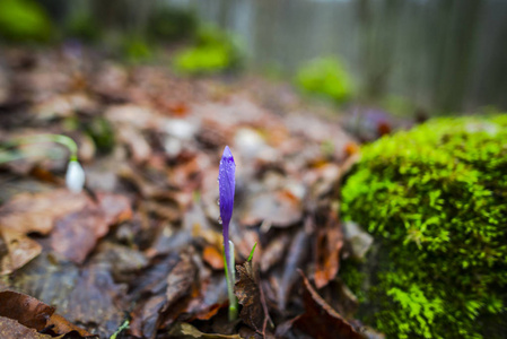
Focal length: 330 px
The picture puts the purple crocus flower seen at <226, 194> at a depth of 14.6 cm.
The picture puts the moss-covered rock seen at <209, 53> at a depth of 115.1 cm.
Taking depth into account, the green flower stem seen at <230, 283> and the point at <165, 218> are 9.4 cm apart.
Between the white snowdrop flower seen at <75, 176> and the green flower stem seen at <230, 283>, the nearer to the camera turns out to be the green flower stem.
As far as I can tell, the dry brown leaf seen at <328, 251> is 19.1 cm from the camera.
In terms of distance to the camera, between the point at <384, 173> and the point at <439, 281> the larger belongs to the point at <384, 173>.
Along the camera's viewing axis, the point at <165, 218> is 23.6 cm out.
